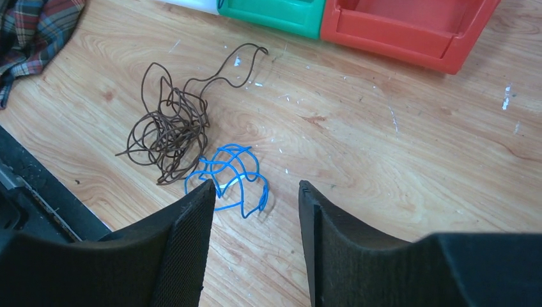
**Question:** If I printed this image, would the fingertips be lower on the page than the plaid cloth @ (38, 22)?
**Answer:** yes

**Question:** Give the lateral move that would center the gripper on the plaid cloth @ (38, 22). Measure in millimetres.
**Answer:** 314 millimetres to the left

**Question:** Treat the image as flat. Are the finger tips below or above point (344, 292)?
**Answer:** above

